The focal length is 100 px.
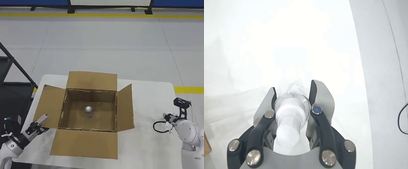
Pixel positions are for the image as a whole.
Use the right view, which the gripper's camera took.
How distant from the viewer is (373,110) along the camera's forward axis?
796 mm

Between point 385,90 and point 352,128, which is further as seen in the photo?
point 385,90

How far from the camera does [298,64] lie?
200mm

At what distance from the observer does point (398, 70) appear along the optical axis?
0.747m

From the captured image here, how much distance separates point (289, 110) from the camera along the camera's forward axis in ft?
0.272

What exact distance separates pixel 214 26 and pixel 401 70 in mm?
1049

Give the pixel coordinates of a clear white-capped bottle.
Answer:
(291,102)

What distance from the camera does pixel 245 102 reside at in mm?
221

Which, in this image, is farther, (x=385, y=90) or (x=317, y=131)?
(x=385, y=90)

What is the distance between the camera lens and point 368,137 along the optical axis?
0.680 feet

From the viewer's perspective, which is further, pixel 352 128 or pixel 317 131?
pixel 352 128

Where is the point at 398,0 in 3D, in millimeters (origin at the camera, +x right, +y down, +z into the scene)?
(678, -605, 691)

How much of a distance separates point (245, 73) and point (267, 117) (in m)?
0.170

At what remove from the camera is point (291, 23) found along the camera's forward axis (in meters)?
0.189

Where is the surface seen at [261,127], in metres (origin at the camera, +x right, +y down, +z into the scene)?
(-0.034, 0.033, 0.073)

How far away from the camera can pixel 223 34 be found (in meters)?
0.199

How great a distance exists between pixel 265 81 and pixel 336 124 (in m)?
0.171

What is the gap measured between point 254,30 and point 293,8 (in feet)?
0.292
